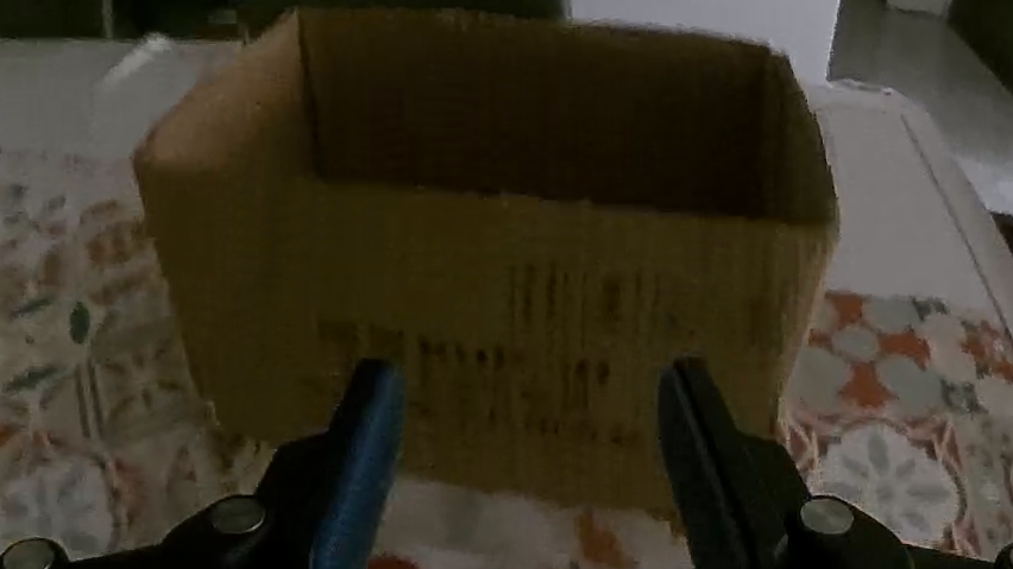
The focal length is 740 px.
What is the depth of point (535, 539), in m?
0.267
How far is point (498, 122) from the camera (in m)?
0.350
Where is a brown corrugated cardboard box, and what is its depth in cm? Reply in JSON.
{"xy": [516, 210], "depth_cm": 20.2}
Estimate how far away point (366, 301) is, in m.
0.232
